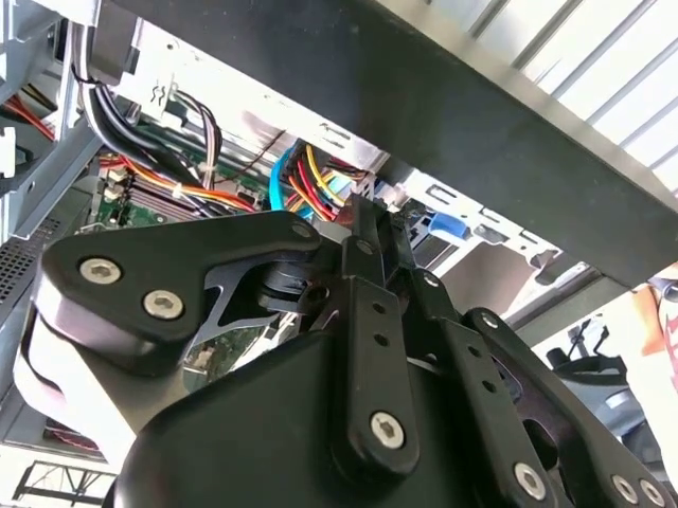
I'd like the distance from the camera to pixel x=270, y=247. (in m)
0.100 m
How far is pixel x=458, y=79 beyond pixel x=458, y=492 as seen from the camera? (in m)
0.056 m
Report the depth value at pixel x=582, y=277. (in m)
0.187 m
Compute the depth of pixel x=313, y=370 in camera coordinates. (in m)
0.075 m
